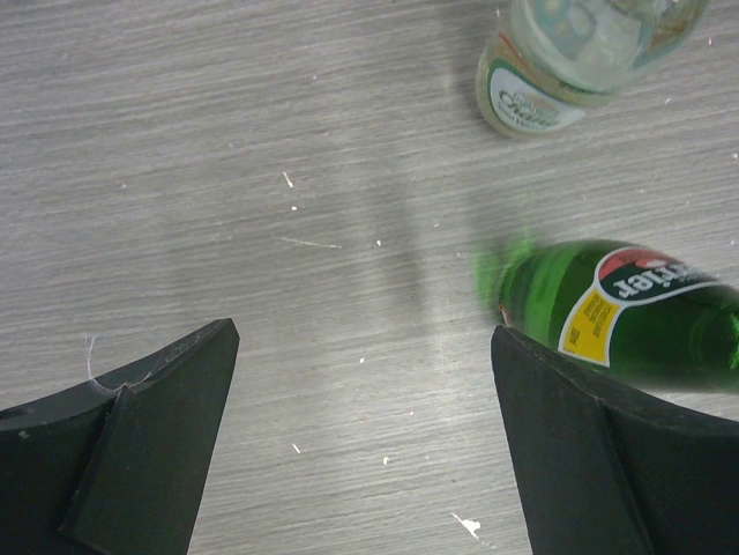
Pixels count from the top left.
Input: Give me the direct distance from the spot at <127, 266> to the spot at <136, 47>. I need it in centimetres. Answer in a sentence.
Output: The spot at <127, 266> and the spot at <136, 47> sit about 13 centimeters from each other.
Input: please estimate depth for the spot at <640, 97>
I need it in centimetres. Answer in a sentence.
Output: The spot at <640, 97> has a depth from the camera of 27 centimeters.
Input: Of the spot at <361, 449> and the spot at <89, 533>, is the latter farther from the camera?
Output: No.
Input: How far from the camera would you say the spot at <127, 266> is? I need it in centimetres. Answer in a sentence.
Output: The depth of the spot at <127, 266> is 28 centimeters.
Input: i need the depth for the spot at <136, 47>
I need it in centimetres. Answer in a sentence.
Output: From where the picture was taken, the spot at <136, 47> is about 27 centimeters away.
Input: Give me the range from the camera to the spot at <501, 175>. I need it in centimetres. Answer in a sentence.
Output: In camera coordinates, the spot at <501, 175> has a depth of 27 centimeters.
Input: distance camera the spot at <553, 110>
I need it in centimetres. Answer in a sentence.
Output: Relative to the camera, the spot at <553, 110> sits at a depth of 20 centimeters.
